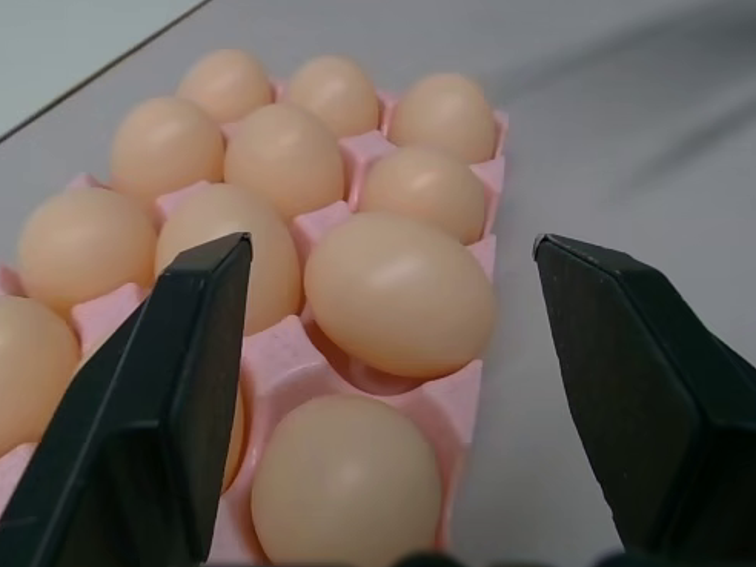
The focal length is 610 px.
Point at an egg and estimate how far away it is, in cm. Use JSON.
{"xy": [344, 483], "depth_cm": 10.6}
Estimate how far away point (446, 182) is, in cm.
17.1
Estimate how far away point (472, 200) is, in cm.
17.4
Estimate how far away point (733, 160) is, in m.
0.24
